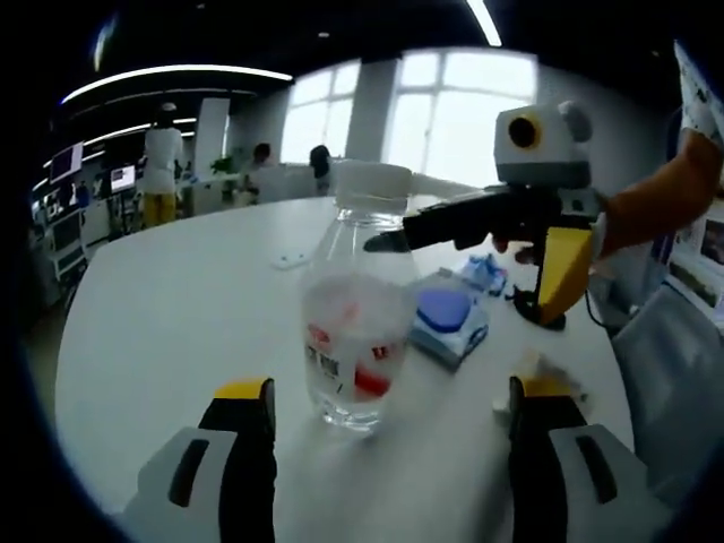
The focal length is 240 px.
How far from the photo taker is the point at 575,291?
7.8 cm

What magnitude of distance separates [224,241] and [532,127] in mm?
586

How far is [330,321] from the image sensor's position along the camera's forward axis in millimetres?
99

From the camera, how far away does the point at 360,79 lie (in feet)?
8.265

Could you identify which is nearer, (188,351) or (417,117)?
(188,351)

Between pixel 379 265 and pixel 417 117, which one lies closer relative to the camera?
pixel 379 265

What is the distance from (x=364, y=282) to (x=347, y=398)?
0.219 feet

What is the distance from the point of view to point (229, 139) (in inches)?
173.05

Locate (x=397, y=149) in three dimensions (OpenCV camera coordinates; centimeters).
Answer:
(15.5, -159.8, 267.3)

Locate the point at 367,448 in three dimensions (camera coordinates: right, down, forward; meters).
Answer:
(-0.013, 0.125, 0.145)

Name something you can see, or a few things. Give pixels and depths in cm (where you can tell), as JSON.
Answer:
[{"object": "clear bottle", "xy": [353, 322]}, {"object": "blue-and-white packet", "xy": [448, 322], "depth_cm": 28.9}, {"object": "white table", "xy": [169, 306]}]

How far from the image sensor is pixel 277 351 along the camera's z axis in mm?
220

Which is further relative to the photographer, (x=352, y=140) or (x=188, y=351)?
(x=352, y=140)

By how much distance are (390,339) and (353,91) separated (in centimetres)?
374.9

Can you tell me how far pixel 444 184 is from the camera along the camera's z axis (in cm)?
250.2

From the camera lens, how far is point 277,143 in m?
3.666

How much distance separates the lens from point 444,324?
285 millimetres

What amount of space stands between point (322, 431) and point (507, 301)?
361 mm
